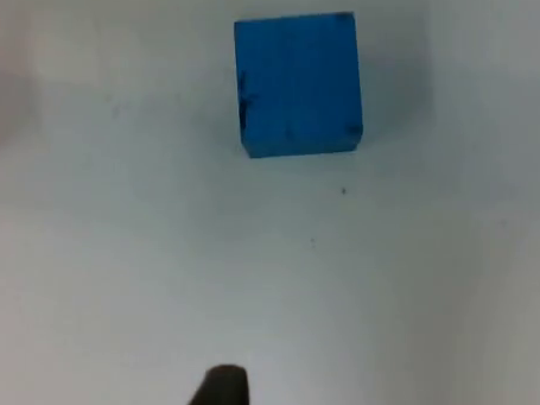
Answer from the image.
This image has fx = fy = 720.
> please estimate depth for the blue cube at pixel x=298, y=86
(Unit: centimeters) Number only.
29
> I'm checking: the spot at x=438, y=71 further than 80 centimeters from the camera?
no
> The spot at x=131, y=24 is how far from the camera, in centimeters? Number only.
35
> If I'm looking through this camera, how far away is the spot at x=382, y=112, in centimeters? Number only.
34
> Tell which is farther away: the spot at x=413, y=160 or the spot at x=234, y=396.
spot at x=413, y=160
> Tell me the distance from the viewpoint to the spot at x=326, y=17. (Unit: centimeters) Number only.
30
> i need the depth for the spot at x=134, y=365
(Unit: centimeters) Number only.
33
